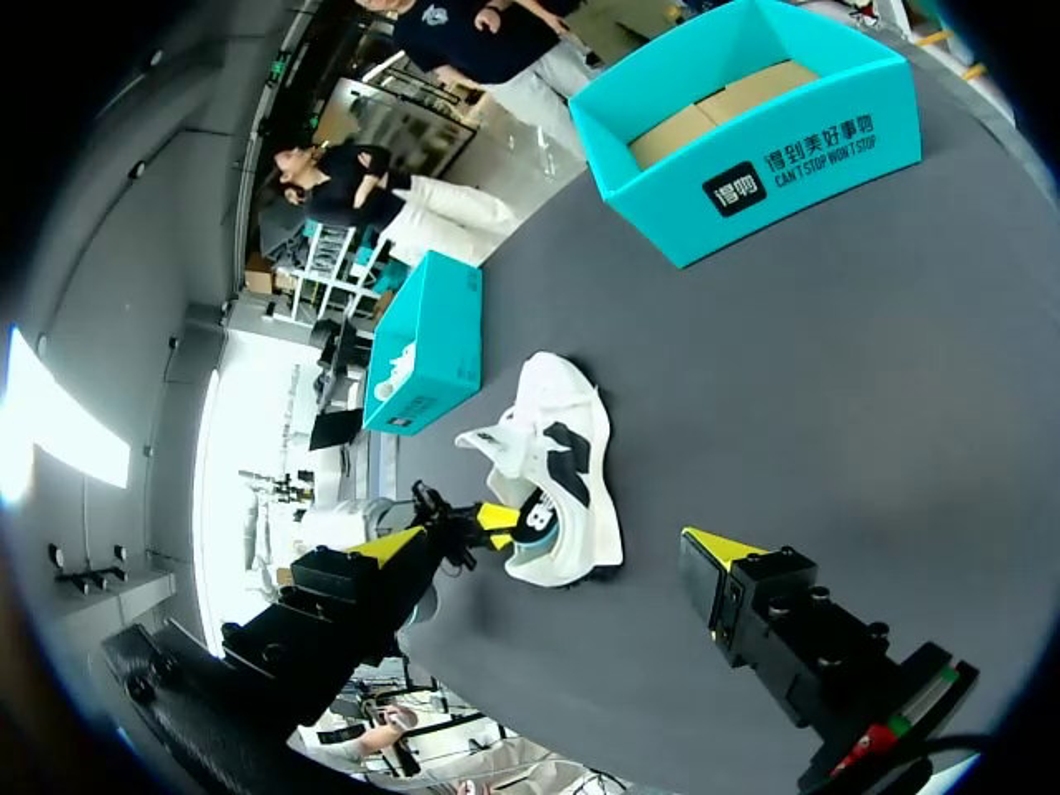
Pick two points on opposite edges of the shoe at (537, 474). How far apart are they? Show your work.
Actual size ≈ 13.6 cm
Opposite edges: (493, 492), (604, 449)
Apparent size = sqrt((604 - 493)^2 + (492 - 449)^2) = 119 px
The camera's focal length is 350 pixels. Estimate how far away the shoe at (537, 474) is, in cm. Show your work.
Distance from the camera = focal length * actual size / apparent size = 350 * 13.6 / 119 = 40.0 cm
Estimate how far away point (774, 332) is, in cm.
28.0
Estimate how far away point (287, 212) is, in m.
2.133
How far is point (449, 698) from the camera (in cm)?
138.9
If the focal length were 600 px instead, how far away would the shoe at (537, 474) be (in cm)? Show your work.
Distance from the camera = focal length * actual size / apparent size = 600 * 13.6 / 119 = 68.6 cm
